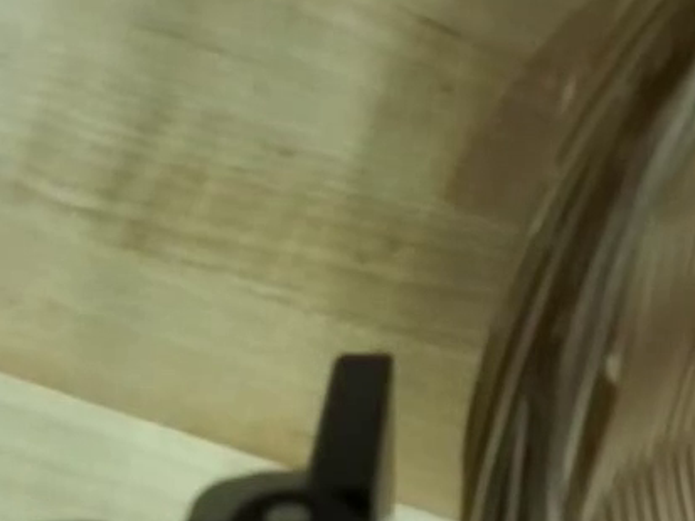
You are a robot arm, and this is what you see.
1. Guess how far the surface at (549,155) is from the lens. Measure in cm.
The depth is 20.7 centimetres.
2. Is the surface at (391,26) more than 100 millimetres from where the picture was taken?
Yes
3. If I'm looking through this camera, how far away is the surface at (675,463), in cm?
The camera is 19.7 centimetres from the surface at (675,463).
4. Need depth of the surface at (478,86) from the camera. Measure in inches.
Somewhere near 8.0 inches.
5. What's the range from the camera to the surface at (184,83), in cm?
20.1 centimetres.
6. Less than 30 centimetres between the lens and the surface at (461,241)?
Yes
